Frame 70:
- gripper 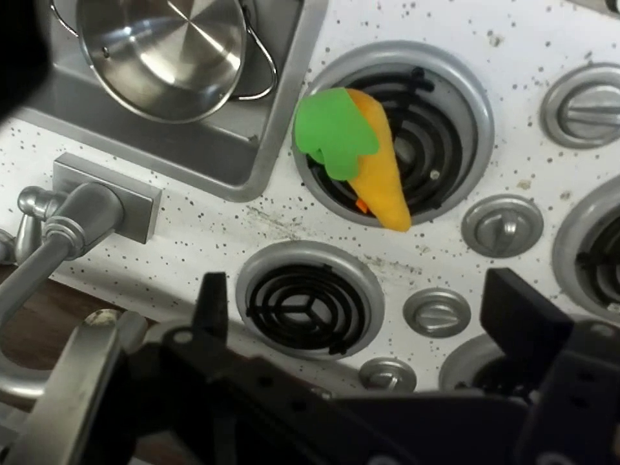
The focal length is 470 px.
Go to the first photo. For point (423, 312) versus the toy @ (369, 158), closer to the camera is the toy @ (369, 158).
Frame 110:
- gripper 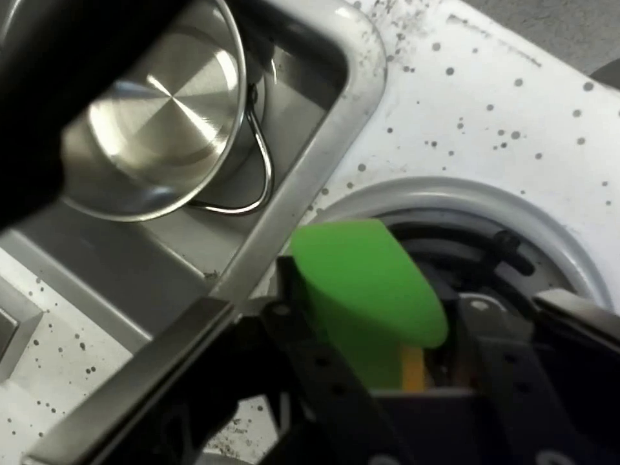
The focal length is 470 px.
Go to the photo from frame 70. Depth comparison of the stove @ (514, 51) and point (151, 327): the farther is point (151, 327).
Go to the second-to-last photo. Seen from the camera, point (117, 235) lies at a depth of 17.1 inches.
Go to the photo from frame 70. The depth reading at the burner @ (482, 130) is 12.1 inches.
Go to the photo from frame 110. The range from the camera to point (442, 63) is 7.2 inches.
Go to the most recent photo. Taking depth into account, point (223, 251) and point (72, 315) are 3.5 inches apart.
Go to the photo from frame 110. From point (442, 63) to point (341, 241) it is 3.5 inches.
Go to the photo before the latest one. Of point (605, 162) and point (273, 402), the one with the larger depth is point (605, 162).
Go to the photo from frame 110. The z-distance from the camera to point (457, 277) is 7.1 inches.
